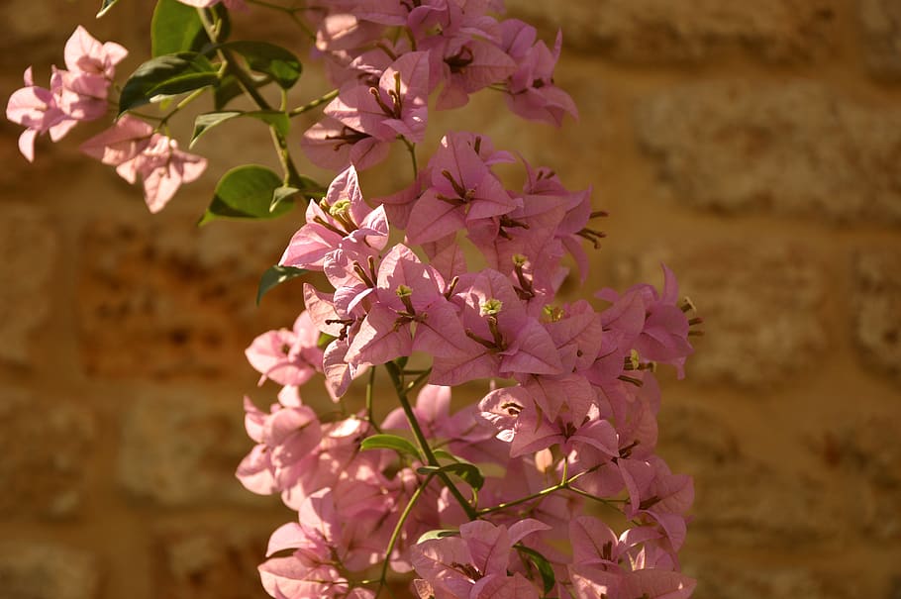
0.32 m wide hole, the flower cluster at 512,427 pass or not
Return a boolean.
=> True
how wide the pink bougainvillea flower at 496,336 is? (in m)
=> Approximately 0.041 m.
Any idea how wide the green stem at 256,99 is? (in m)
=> Approximately 0.004 m.
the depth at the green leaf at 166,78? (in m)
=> Approximately 0.609 m.
